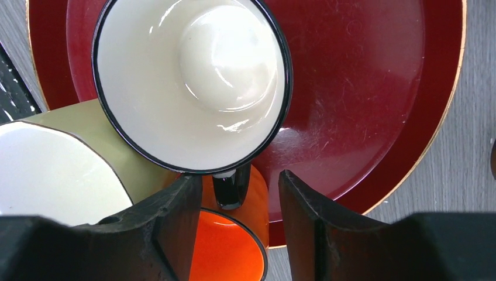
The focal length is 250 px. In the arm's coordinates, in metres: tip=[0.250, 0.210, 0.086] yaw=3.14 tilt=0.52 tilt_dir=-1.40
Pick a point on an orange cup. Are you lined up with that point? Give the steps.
Orange cup: at (231, 243)
Going straight down, the gripper lands at: (239, 174)
Error right in the image ~ -0.013 m
Error up in the image ~ -0.092 m
Image right, in the arm's axes = (cos(yaw), sin(yaw)) = (cos(3.14), sin(3.14)) = (-1.000, 0.002)
Image up, in the arm's axes = (-sin(yaw), cos(yaw)) = (-0.002, -1.000)
Move = error right * image right + error up * image up = -0.013 * (-1.000, 0.002) + (-0.092) * (-0.002, -1.000) = (0.013, 0.092) m
New position = tip + move = (0.250, 0.210) + (0.013, 0.092) = (0.263, 0.302) m
Distance to move = sqrt(0.013**2 + 0.092**2) = 0.093 m
Lined up (within 0.02 m)? 0.093 >= 0.02, so no
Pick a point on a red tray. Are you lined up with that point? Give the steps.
Red tray: at (378, 50)
Going straight down, the gripper lands at: (239, 174)
Error right in the image ~ 0.092 m
Error up in the image ~ 0.069 m
Image right, in the arm's axes = (cos(yaw), sin(yaw)) = (cos(3.14), sin(3.14)) = (-1.000, 0.002)
Image up, in the arm's axes = (-sin(yaw), cos(yaw)) = (-0.002, -1.000)
Move = error right * image right + error up * image up = 0.092 * (-1.000, 0.002) + 0.069 * (-0.002, -1.000) = (-0.092, -0.069) m
New position = tip + move = (0.250, 0.210) + (-0.092, -0.069) = (0.158, 0.141) m
Distance to move = sqrt((-0.092)**2 + (-0.069)**2) = 0.115 m
Lined up (within 0.02 m)? 0.115 >= 0.02, so no
